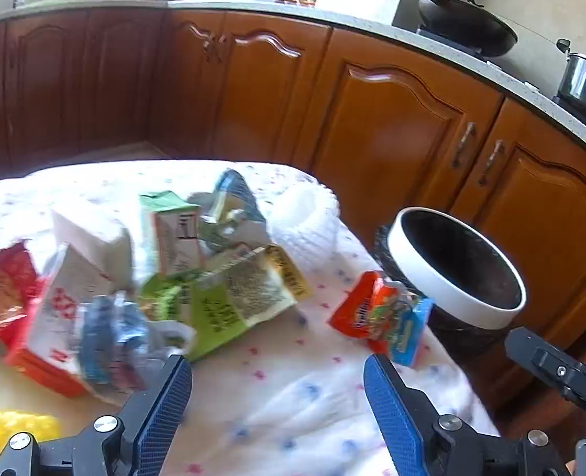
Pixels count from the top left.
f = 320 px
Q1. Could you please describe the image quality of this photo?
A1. The photo is brightly lit but somewhat blurry, with purple and yellow colour fringes in places.

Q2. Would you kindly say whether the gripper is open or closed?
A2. It appears to be open.

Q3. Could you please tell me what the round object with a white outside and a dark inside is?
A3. It is a round, open container that looks like a bowl.

Q4. In this picture, how far from the camera is pixel column 168, row 374? Round it.
A4. 0.10m

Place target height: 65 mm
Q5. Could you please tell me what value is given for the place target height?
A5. The place target height is given as 65 mm.

Q6. Which one is more in the foreground, the spot located at column 284, row 468 or pixel column 91, row 432?
A6. Pixel column 91, row 432

